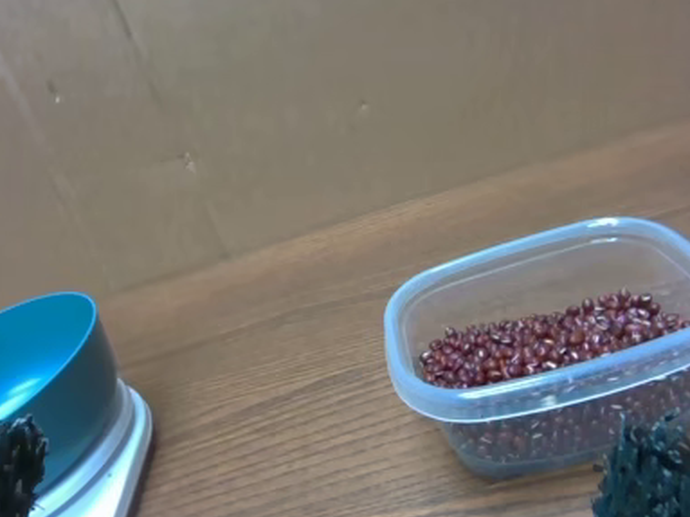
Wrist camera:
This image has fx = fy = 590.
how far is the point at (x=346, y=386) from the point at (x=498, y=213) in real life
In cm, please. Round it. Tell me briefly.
The distance is about 24 centimeters.
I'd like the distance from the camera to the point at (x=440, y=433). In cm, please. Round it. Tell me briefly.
Its depth is about 34 centimeters.
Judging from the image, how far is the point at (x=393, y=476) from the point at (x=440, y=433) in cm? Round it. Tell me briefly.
Looks like 4 centimeters.
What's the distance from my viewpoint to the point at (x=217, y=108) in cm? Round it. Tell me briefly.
Roughly 58 centimeters.
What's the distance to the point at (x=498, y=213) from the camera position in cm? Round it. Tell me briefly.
About 54 centimeters from the camera.
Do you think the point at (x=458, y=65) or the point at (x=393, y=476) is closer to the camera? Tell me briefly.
Looks like the point at (x=393, y=476).
